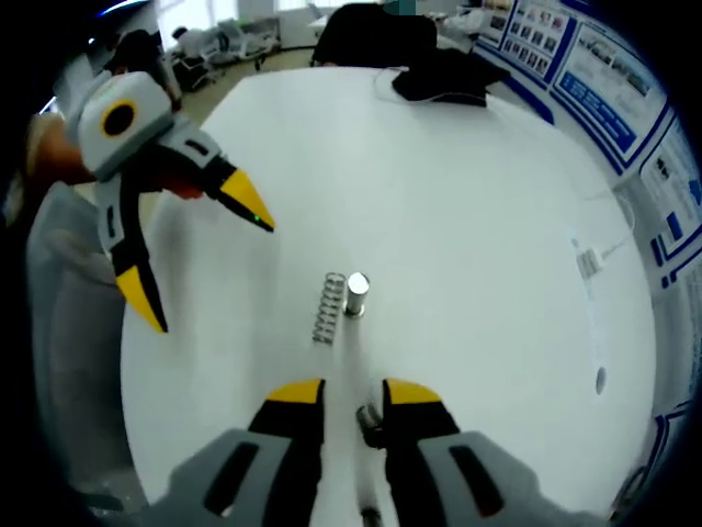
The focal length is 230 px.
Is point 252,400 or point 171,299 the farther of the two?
point 171,299

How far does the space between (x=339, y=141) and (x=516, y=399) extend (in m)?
0.34

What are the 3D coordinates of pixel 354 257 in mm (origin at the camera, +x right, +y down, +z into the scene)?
(0, -12, 192)

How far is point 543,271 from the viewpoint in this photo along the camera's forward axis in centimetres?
20.3

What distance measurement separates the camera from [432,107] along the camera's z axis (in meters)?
0.32

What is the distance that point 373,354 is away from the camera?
163mm

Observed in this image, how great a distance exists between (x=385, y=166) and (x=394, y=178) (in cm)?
2.1

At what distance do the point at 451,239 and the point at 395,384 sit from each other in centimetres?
16.0

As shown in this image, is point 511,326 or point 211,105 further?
point 211,105

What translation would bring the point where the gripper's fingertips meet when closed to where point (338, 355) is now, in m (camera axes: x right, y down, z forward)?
(-0.016, -0.001, 0.036)

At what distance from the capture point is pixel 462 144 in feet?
0.91

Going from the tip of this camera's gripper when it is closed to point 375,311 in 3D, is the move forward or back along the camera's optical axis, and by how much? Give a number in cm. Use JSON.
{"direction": "forward", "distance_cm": 5.0}

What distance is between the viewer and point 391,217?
21.1 centimetres

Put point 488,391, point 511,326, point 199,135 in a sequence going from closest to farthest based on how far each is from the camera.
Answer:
point 199,135 → point 488,391 → point 511,326

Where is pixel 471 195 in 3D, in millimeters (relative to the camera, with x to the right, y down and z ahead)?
(134, -88, 233)

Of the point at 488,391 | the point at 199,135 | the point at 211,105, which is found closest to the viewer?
the point at 199,135

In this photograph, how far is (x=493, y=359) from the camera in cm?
16.4

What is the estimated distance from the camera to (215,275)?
0.582 feet

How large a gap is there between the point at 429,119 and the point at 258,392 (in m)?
0.41

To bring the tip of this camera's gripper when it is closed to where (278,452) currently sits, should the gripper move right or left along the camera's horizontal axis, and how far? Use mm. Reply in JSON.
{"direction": "left", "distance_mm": 27}

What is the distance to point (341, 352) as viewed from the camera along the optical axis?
162mm

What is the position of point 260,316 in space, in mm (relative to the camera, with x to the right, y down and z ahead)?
(-74, 35, 167)

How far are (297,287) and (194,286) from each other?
0.325 ft

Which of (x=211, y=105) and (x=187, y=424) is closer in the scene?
(x=187, y=424)

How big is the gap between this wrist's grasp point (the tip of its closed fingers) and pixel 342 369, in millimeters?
35

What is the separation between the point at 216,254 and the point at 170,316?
0.07 m

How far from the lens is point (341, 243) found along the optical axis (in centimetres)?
19.7
